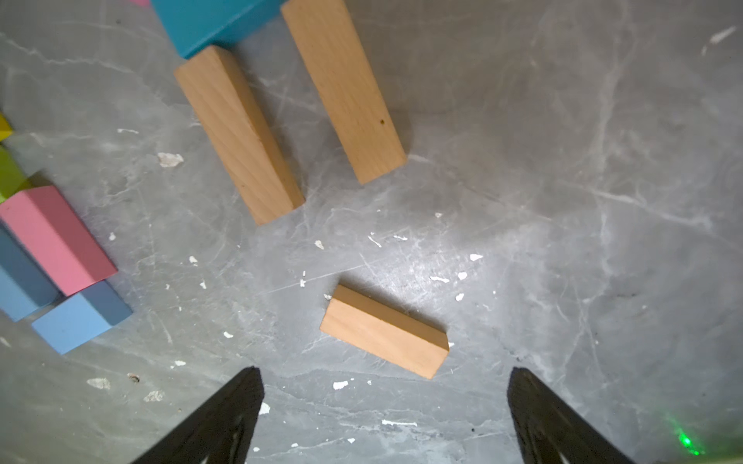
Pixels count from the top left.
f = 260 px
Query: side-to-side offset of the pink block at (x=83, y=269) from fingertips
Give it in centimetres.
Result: 18.8 cm left or so.
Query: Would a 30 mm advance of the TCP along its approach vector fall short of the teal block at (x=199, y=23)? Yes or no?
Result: Yes
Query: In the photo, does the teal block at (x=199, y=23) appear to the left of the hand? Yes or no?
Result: Yes
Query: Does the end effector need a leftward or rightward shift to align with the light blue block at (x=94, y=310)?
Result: Confirmed: left.
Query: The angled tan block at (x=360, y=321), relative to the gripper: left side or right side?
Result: Left, that's it.
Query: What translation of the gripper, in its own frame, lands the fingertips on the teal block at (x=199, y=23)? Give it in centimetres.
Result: It's 7.9 cm left, 11.3 cm up and 7.6 cm forward.
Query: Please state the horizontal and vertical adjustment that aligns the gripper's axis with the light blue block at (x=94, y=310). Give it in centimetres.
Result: It's 19.0 cm left and 3.2 cm down.
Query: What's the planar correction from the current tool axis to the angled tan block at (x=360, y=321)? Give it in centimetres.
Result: Go 1.2 cm left and 2.3 cm down.
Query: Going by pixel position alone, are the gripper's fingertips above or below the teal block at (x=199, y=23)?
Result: In the 2D image, the gripper's fingertips are below the teal block at (x=199, y=23).
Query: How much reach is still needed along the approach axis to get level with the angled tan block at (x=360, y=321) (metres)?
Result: About 0.052 m along the axis.
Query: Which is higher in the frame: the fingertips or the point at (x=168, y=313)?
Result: The point at (x=168, y=313) is higher in the frame.
